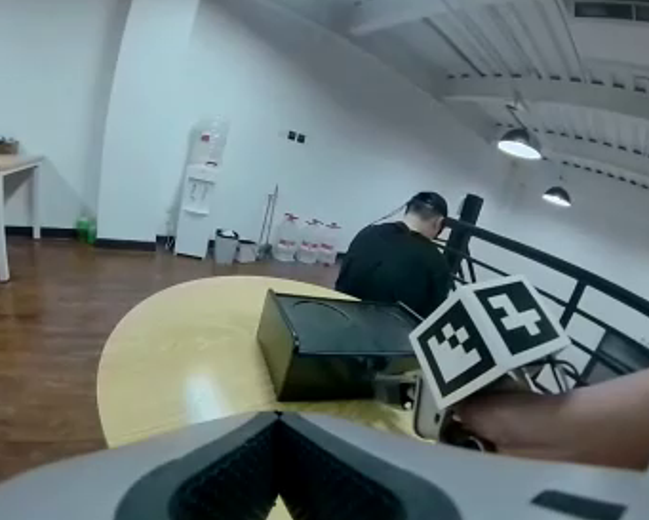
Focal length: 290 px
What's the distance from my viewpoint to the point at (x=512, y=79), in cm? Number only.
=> 311
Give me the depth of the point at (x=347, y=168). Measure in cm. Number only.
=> 355
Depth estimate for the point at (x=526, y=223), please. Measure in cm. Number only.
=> 510
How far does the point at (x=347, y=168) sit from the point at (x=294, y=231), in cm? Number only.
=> 106
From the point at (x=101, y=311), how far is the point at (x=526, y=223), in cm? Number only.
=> 645
